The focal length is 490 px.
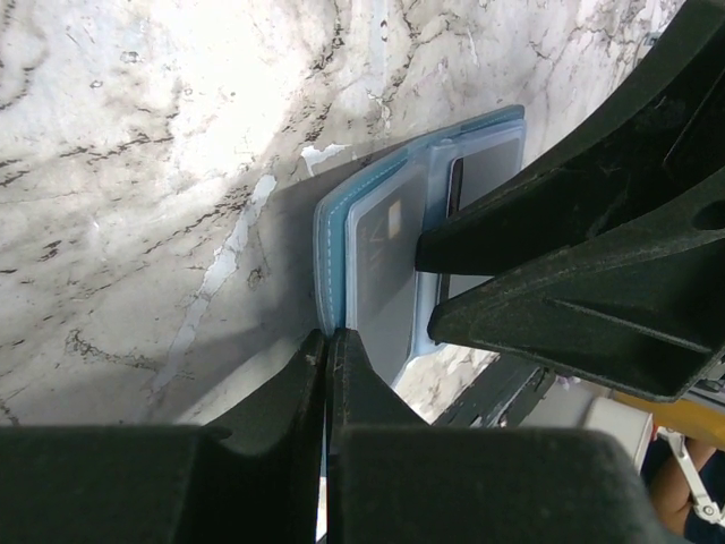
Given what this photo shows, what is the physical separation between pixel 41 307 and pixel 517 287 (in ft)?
0.39

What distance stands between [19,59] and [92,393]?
71 mm

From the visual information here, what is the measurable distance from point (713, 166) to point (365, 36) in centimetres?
11.2

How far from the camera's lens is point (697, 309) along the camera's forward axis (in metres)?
0.14

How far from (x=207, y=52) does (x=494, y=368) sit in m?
0.29

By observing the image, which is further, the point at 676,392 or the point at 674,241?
the point at 676,392

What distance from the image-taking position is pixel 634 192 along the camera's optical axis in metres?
0.17

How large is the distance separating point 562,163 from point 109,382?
0.484ft

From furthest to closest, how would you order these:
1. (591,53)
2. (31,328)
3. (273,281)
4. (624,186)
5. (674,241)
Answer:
(591,53)
(624,186)
(273,281)
(674,241)
(31,328)

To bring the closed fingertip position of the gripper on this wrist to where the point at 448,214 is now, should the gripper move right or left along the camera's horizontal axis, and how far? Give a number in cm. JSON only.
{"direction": "right", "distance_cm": 4.3}

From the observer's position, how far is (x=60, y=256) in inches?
3.80

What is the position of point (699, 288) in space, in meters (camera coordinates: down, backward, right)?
(0.005, -0.143, 0.098)

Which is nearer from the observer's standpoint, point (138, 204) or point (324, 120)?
point (138, 204)

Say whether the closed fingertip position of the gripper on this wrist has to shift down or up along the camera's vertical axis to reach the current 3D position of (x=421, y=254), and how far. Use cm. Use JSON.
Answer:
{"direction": "up", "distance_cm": 2.7}

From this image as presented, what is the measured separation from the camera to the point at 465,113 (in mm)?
200

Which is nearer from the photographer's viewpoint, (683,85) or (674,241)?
(674,241)

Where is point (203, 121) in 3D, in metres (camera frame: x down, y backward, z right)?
(-0.034, -0.112, -0.036)

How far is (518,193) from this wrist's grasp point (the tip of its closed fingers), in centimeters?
8.0

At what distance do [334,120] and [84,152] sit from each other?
2.79 inches

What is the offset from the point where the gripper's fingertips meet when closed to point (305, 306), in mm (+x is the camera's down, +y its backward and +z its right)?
(-9, -12, -9)

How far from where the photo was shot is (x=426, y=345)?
21.1 cm

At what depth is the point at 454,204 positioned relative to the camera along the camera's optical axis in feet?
0.63

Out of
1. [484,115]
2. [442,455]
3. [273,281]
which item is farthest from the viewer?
[484,115]

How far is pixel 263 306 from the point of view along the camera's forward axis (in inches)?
5.73

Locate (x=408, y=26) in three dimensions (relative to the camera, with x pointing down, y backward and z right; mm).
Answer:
(-78, -156, 14)

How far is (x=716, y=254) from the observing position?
0.14 m

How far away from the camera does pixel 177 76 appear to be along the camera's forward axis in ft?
0.34
